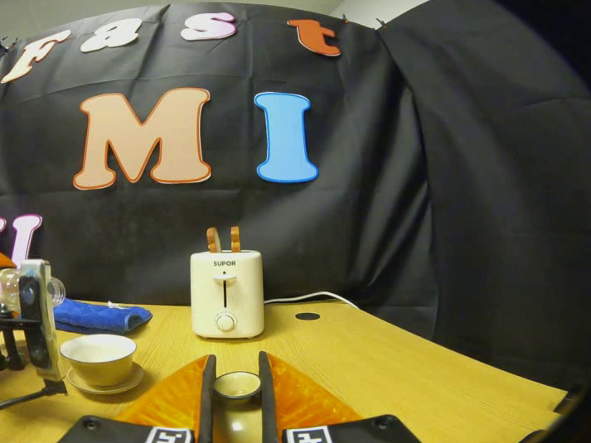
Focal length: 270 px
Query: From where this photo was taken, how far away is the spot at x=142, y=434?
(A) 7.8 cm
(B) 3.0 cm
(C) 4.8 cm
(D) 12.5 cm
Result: C
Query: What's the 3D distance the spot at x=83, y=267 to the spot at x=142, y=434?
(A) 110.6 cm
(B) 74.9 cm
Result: B
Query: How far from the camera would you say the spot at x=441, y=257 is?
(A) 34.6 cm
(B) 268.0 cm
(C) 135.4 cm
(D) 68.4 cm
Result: D
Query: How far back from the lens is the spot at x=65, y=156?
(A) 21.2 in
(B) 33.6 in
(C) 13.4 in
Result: A
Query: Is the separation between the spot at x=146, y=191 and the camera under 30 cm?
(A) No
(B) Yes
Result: A
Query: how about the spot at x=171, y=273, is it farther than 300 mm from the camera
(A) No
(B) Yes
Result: B
